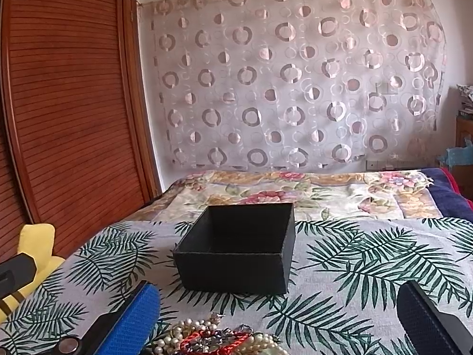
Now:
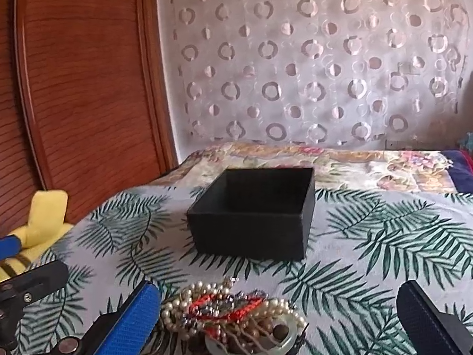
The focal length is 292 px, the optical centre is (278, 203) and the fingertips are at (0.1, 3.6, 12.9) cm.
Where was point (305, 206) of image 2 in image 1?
[284, 243]
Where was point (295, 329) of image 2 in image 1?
out of view
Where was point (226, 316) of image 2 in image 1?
[215, 352]
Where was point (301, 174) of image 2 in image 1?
[280, 211]
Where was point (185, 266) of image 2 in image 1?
[174, 303]
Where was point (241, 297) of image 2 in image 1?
[228, 333]
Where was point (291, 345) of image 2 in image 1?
out of view
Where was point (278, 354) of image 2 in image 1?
out of view
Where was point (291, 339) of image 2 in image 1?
out of view
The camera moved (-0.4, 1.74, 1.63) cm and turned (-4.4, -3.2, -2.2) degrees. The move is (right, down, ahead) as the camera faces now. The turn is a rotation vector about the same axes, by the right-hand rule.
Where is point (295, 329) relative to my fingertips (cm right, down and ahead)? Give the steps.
In image 1: out of view, so can't triangulate
Depth ≈ 20.2 cm
Right of the camera ≈ 1.2 cm
Down from the camera ≈ 9.4 cm
Offset = (right, down, depth) − fingertips = (1.2, 9.4, 20.2) − (0.1, 3.6, 12.9) = (1.1, 5.8, 7.3) cm
Between the fingers? no
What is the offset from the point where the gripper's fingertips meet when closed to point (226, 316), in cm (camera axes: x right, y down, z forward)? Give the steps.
In image 1: (215, 352)
Lens distortion: too large to triangulate
Depth ≈ 20.5 cm
Right of the camera ≈ -3.9 cm
Down from the camera ≈ 8.5 cm
Offset = (right, down, depth) − fingertips = (-3.9, 8.5, 20.5) − (0.1, 3.6, 12.9) = (-4.0, 4.9, 7.6) cm
Between the fingers? no
